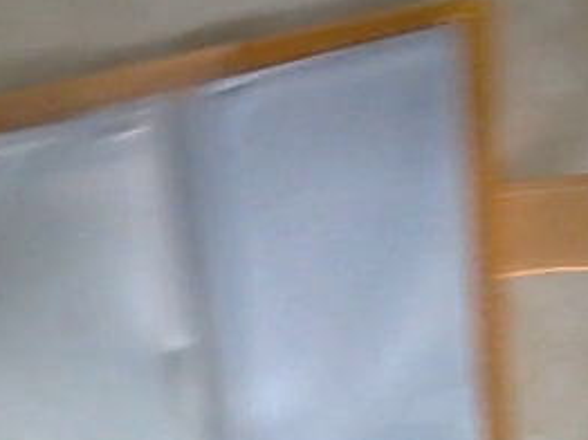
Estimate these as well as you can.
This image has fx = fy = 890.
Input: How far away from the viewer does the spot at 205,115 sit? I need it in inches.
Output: 5.3 inches
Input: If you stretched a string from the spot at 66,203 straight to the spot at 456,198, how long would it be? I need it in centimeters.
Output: 8.2 centimeters
